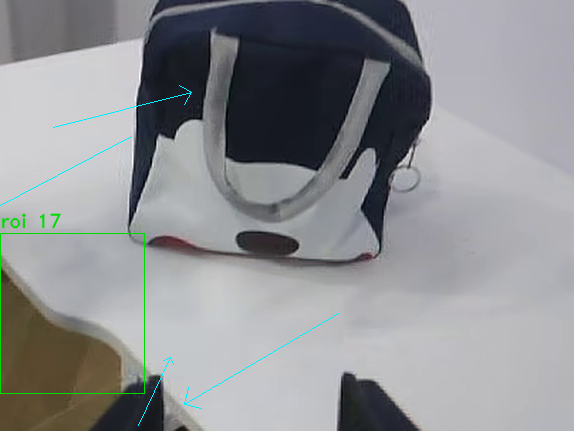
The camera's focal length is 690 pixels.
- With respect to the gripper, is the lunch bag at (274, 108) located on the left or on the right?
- Confirmed: right.
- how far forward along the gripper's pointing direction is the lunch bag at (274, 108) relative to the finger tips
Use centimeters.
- The lunch bag at (274, 108) is 42 cm ahead.
